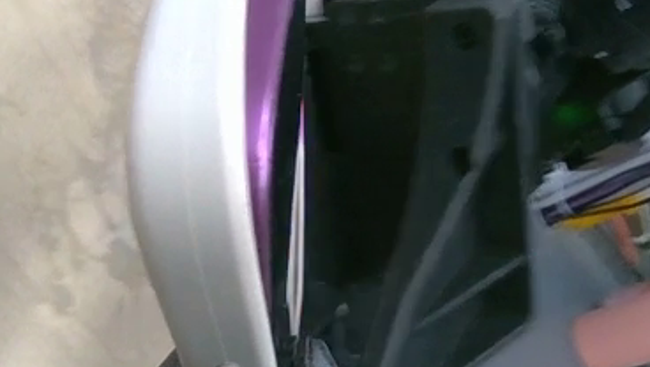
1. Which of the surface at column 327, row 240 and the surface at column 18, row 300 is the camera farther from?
The surface at column 18, row 300.
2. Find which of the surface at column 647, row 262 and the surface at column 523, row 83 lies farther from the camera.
The surface at column 647, row 262.
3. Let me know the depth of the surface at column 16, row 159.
37.4 cm.
